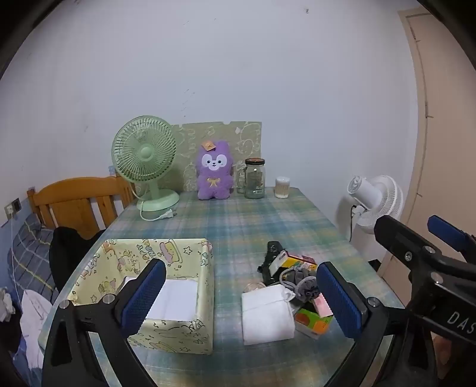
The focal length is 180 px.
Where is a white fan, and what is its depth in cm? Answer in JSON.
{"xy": [379, 195], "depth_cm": 64.2}
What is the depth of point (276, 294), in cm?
24.4
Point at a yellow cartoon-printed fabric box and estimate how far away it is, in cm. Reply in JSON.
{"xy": [118, 260], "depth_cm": 28.0}
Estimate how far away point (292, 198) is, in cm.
68.8
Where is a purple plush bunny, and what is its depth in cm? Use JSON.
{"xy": [214, 164], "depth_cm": 64.3}
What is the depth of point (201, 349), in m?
0.18
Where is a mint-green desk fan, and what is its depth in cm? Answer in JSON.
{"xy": [144, 147], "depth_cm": 47.1}
